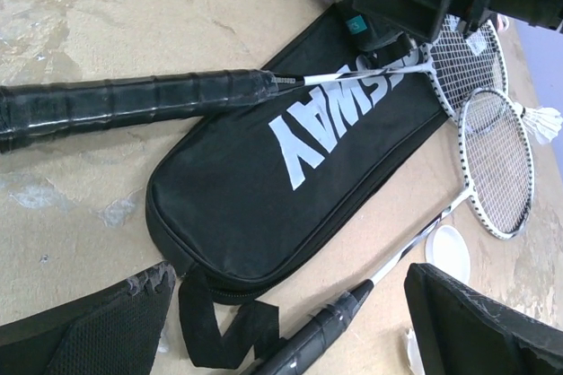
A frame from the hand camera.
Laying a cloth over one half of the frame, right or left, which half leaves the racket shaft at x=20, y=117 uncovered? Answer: Right.
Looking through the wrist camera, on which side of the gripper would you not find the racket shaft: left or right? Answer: Right.
